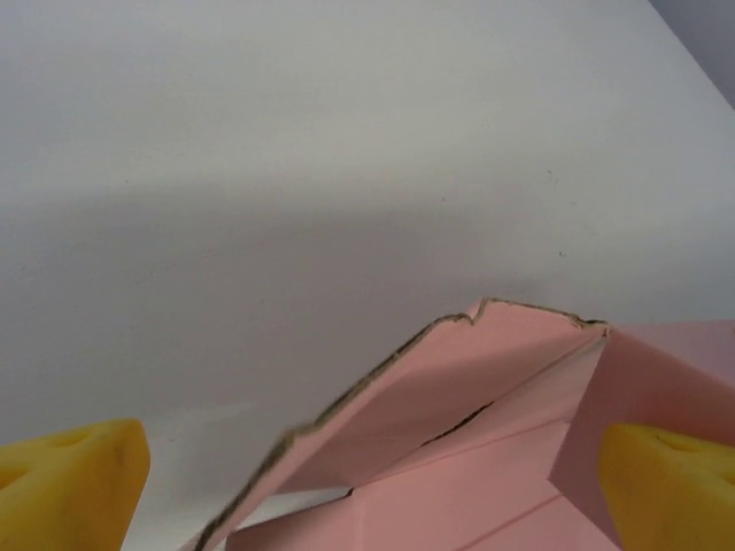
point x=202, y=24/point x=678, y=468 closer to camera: Point x=678, y=468.
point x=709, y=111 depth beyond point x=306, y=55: 17.7 cm.
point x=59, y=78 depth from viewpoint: 24.1 cm.
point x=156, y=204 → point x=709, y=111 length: 56.9 cm.
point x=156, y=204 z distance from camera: 23.2 cm.
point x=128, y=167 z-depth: 23.4 cm.
